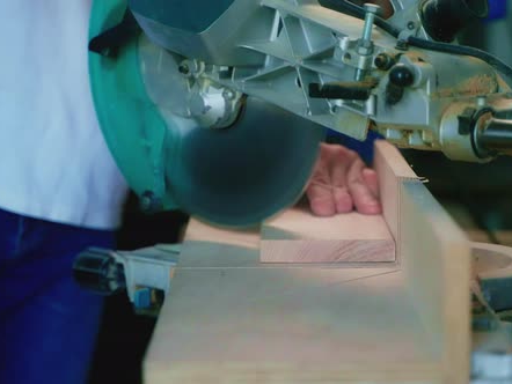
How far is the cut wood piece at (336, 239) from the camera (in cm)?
137.1
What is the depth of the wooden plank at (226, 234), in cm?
146.4
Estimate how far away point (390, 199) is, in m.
1.469
